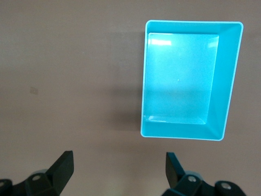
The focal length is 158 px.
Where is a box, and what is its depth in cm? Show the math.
Pixel: (230, 81)
Edges: (188, 138), (194, 21)
Size in pixels = √((194 − 188)² + (138 − 21)²) = 117 px
Real size ≈ 31.7 cm
Depth = focal length × real size / size in pixels = 158 × 31.7 / 117 = 42.8 cm
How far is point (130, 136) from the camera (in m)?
0.57
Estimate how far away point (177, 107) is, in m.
0.54
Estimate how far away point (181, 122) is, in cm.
55.1
